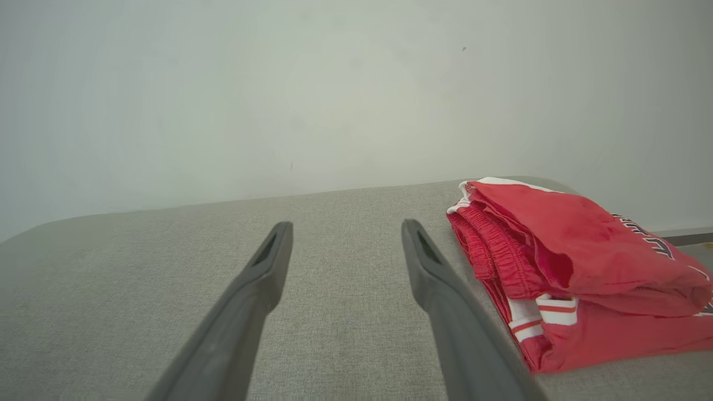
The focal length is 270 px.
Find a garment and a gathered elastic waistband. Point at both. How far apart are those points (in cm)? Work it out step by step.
Garment: at (585, 261), depth ≈ 17.6 cm
Gathered elastic waistband: at (496, 250), depth ≈ 22.1 cm
Gap across the image ≈ 3.7 cm
Depth gap = 22.1 - 17.6 = 4.5 cm
Distance = √(gap across the image² + depth gap²) = √(3.7² + 4.5²) = 5.8 cm
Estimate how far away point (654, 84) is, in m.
0.550
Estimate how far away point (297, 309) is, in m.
0.248
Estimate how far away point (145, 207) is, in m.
0.690
